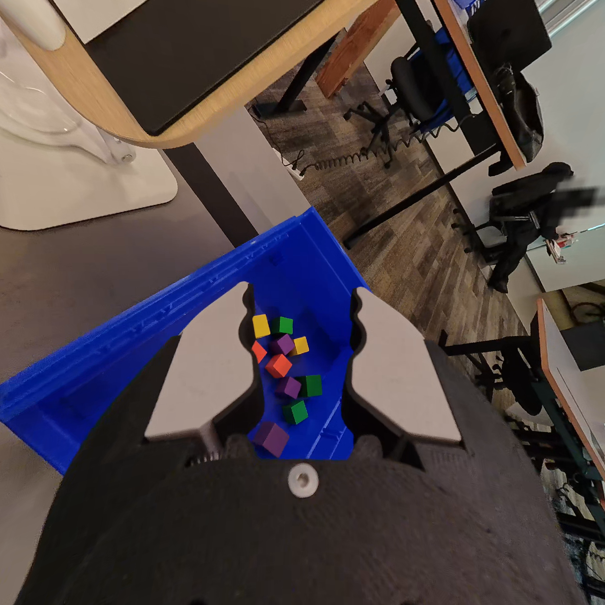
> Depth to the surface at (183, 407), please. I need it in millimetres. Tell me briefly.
In this image, the depth of the surface at (183, 407) is roughly 68 millimetres.
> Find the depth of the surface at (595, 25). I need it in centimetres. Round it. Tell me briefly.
From the viewpoint of this photo, the surface at (595, 25) is 240 centimetres away.
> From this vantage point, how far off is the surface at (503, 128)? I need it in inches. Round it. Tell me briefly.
Along the camera's viewing axis, the surface at (503, 128) is 40 inches out.
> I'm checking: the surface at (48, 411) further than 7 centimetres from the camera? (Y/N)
Y
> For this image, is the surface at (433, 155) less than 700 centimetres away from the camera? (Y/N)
Y
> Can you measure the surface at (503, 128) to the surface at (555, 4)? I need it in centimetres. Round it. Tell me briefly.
The real-world distance between the surface at (503, 128) and the surface at (555, 4) is approximately 303 centimetres.
